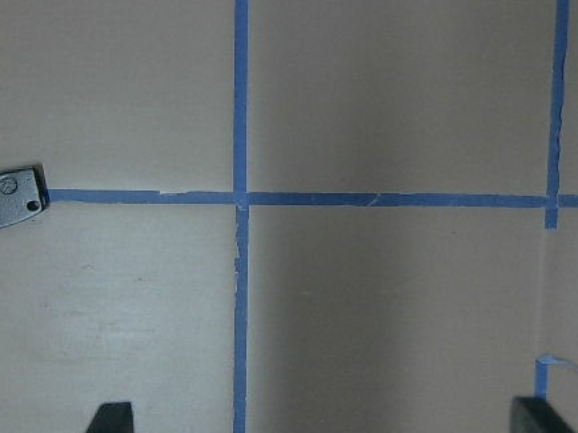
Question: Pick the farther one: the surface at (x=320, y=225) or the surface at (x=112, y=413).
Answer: surface at (x=320, y=225)

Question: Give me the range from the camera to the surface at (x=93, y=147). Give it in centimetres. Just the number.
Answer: 46.5

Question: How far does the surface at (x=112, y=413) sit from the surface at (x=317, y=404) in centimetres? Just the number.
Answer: 38.2

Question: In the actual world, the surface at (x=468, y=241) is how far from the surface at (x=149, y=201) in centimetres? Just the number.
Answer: 25.0

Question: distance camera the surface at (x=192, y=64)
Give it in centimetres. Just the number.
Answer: 45.7

